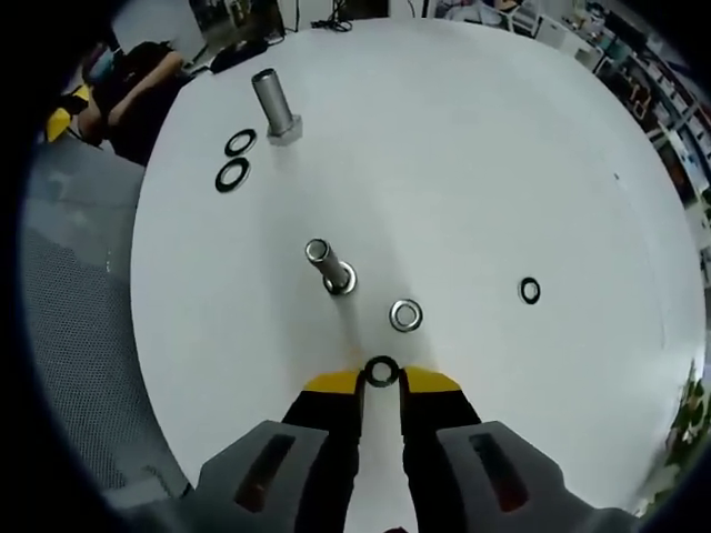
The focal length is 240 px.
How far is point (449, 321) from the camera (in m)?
0.133
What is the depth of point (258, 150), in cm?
17.2
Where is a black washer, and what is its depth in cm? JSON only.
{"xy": [381, 371], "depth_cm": 12.7}
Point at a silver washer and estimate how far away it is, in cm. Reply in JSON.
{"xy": [406, 315], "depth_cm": 13.5}
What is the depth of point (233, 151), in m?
0.172
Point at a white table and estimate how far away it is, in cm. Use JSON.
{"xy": [478, 134], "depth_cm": 17.2}
